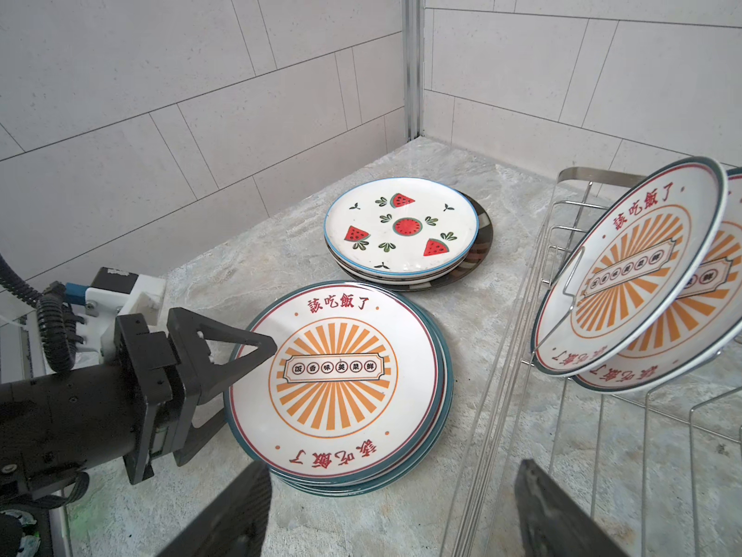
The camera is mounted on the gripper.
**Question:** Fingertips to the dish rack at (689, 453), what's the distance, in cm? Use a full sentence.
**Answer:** Distance from the claw tips to the dish rack at (689, 453) is estimated at 30.9 cm.

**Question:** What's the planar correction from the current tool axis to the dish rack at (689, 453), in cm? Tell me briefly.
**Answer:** You'd move 25.6 cm right and 13.3 cm down.

